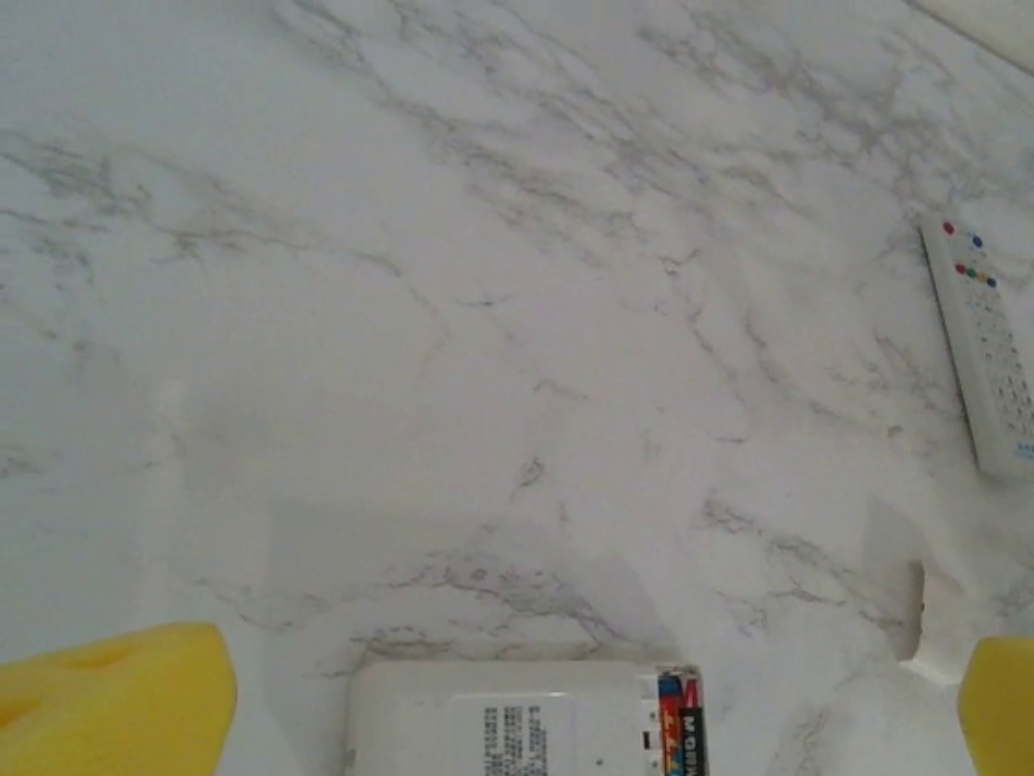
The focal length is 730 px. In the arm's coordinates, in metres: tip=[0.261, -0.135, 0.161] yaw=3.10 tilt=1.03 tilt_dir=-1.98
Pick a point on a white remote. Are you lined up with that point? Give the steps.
White remote: at (1005, 426)
Going straight down, the gripper lands at: (346, 712)
Offset right in the image ≈ 0.339 m
Offset up in the image ≈ 0.166 m
Image right, in the arm's axes = (cos(yaw), sin(yaw)) = (cos(3.10), sin(3.10)) = (-0.999, 0.042)
Image up, in the arm's axes = (-sin(yaw), cos(yaw)) = (-0.042, -0.999)
Move = offset right × image right + offset up × image up = 0.339 × (-0.999, 0.042) + 0.166 × (-0.042, -0.999) = (-0.346, -0.152) m
Goal = tip + move = (0.261, -0.135) + (-0.346, -0.152) = (-0.085, -0.287) m
Length of the move = √((-0.346)² + (-0.152)²) = 0.378 m
Lined up (within 0.02 m)? 0.378 ≥ 0.02, so no
